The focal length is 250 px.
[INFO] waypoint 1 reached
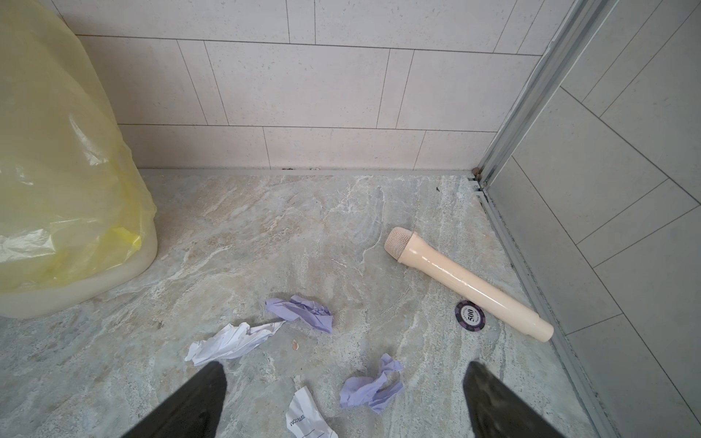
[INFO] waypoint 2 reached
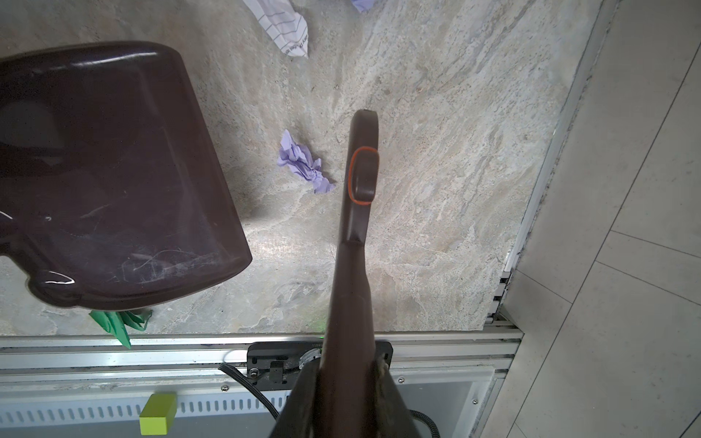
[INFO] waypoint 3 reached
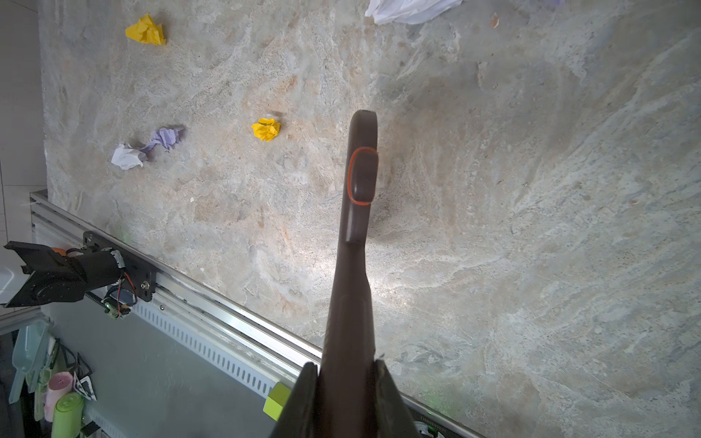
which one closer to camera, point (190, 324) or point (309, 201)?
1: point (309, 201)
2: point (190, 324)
1
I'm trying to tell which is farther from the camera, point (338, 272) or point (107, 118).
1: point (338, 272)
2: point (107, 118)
2
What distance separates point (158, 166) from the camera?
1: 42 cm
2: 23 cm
1
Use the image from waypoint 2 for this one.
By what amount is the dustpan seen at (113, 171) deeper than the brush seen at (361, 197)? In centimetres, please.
3 cm
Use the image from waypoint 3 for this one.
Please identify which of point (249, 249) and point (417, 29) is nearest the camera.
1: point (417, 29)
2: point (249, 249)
1
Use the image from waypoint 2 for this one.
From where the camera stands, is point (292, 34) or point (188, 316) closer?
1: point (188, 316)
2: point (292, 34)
2
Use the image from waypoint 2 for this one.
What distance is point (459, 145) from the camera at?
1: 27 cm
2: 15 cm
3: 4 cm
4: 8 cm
1
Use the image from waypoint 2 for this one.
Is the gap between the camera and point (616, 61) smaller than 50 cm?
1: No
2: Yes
2
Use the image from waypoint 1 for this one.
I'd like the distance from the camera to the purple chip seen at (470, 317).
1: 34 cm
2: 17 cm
1
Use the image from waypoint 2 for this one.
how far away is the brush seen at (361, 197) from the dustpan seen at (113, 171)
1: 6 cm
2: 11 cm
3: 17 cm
3
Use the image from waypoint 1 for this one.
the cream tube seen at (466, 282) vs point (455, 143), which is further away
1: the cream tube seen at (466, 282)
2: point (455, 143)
2
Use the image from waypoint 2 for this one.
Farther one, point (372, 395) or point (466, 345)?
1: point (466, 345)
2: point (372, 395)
1
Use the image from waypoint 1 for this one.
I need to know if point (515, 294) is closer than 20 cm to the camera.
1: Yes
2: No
2
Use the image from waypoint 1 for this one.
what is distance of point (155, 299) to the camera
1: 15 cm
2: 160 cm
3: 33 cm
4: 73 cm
3
